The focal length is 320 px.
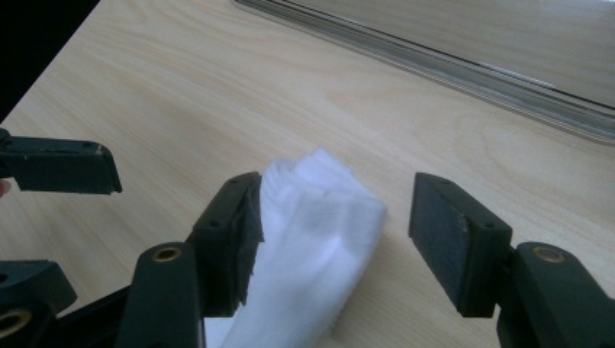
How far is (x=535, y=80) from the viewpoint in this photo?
15.7 centimetres

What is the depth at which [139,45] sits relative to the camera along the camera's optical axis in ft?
0.87

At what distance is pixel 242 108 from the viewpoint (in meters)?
0.21

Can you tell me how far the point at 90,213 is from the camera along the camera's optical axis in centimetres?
22.3

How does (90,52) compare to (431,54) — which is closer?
(431,54)

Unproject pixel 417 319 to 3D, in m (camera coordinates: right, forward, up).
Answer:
(0.050, 0.143, -0.066)

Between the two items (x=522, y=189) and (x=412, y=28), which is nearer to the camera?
(x=522, y=189)

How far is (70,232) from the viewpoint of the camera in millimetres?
223

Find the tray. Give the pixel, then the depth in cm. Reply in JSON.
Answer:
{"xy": [464, 68], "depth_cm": 17.1}

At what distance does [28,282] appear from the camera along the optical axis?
8.5cm

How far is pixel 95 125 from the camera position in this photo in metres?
0.25

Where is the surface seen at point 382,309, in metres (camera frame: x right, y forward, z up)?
(0.036, 0.148, -0.064)

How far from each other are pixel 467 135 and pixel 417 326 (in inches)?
3.81

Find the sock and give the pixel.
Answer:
[305, 254]

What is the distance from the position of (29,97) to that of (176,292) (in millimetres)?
345

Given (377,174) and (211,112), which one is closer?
(377,174)

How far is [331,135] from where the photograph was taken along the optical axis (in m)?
0.18

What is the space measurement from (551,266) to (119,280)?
22.0cm

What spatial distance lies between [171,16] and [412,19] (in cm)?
19.8
